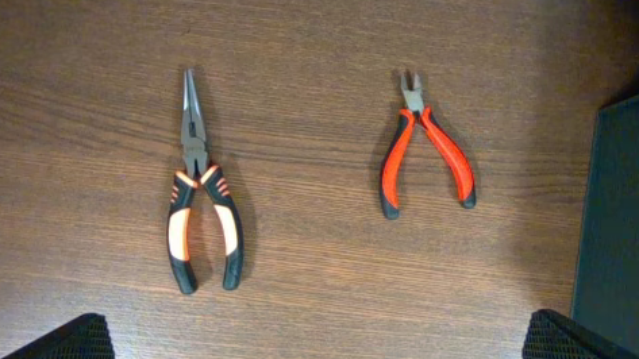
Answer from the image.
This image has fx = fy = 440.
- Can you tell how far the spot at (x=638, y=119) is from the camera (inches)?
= 11.5
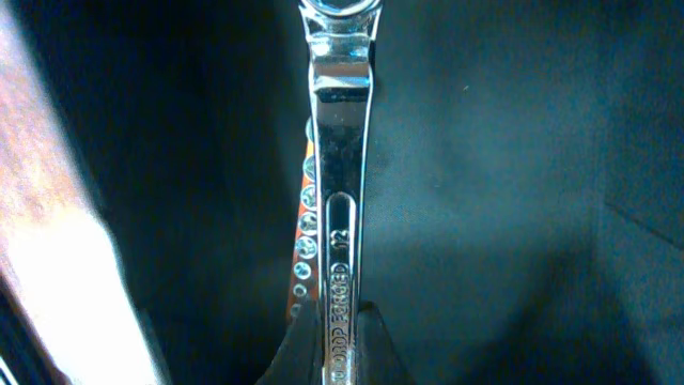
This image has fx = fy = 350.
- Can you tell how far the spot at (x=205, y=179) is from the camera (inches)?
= 6.6
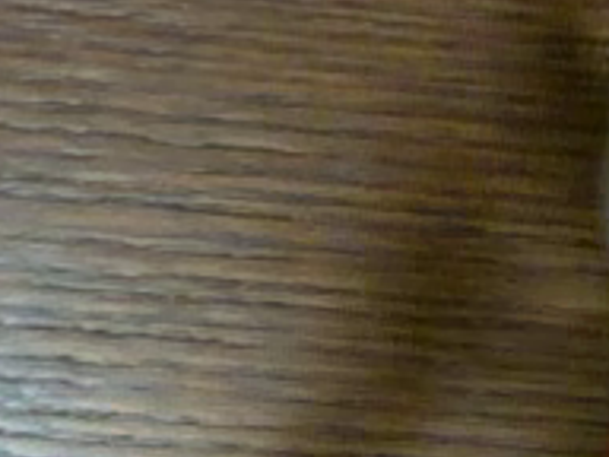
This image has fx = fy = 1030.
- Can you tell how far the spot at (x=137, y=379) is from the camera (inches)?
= 3.4
